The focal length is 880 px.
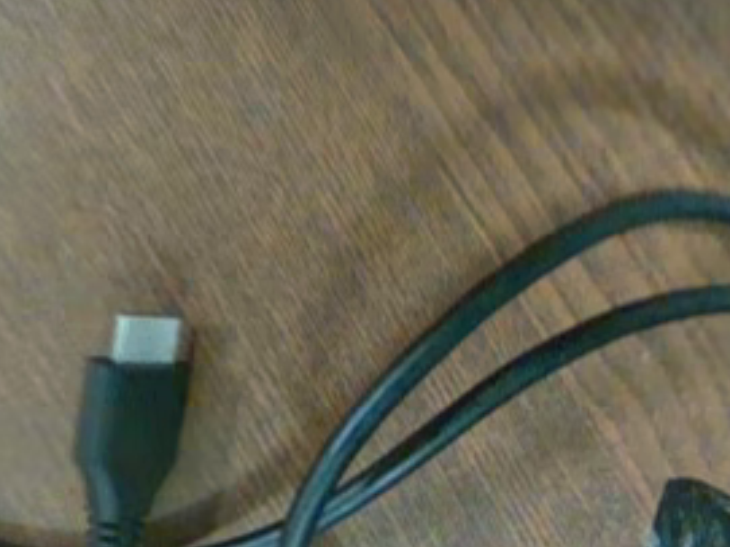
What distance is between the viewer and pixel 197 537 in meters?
0.186

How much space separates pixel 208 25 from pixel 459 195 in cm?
6.4

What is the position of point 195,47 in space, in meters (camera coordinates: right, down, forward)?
(-0.037, -0.049, 0.182)

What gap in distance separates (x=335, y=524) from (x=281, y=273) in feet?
0.173

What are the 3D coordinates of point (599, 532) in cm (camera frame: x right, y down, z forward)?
(4.6, 5.2, 19.1)

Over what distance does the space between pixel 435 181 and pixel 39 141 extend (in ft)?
0.280

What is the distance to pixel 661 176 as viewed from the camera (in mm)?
190

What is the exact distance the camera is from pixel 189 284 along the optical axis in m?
0.184

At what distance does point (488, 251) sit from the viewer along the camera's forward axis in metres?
0.188

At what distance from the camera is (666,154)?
0.190 metres

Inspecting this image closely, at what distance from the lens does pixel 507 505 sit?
7.48 inches

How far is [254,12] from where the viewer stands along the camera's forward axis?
183 millimetres

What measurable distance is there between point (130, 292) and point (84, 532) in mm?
52

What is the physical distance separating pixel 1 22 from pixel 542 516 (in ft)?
0.509

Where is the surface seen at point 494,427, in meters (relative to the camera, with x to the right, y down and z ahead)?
(0.025, 0.031, 0.189)

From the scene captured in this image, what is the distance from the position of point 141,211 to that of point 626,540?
120mm

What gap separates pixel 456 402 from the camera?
0.186 meters

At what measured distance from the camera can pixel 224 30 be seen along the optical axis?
0.183 meters
